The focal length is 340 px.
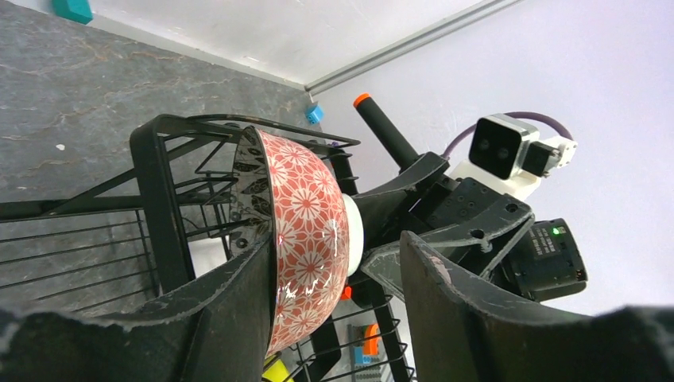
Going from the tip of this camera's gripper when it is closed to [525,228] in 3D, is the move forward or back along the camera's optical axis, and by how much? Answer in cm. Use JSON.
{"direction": "forward", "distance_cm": 8.2}

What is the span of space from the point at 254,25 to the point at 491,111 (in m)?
0.552

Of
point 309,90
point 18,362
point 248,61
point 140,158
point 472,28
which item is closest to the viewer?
point 18,362

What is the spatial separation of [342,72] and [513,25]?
0.412 m

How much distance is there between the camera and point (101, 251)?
34.3 cm

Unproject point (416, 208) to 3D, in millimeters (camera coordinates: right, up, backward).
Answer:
(59, -13, -275)

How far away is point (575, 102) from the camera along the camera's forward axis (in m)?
0.736

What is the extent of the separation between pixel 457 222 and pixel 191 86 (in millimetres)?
457

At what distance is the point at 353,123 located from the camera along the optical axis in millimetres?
924

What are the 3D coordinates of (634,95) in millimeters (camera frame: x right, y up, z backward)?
(600, 199, -697)

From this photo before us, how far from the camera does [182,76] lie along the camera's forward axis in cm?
51.4

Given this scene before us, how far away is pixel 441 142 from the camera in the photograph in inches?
33.39

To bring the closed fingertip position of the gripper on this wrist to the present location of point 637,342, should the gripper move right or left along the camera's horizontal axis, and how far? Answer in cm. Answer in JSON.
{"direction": "right", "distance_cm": 3.0}

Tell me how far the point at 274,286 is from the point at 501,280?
24.9 centimetres

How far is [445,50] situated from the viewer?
2.691 feet

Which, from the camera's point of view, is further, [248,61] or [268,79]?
[268,79]

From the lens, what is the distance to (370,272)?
0.186 m

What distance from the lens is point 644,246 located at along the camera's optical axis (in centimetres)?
71.8

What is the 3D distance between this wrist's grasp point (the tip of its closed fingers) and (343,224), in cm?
0.5

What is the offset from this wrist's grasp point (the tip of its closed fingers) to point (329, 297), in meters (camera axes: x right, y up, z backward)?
(-0.003, -0.026, 0.003)

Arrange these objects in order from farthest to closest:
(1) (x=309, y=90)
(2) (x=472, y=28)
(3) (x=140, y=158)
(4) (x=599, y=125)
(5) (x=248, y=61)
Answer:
(1) (x=309, y=90) > (2) (x=472, y=28) > (4) (x=599, y=125) > (5) (x=248, y=61) > (3) (x=140, y=158)

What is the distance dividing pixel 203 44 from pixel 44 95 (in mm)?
285

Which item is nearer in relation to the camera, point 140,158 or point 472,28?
point 140,158

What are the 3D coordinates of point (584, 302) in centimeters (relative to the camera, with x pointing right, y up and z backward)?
(54.9, -24.8, -76.9)

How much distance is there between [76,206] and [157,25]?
0.328 meters

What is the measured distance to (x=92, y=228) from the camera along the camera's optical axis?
34.0 centimetres

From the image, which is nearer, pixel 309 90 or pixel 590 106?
pixel 590 106
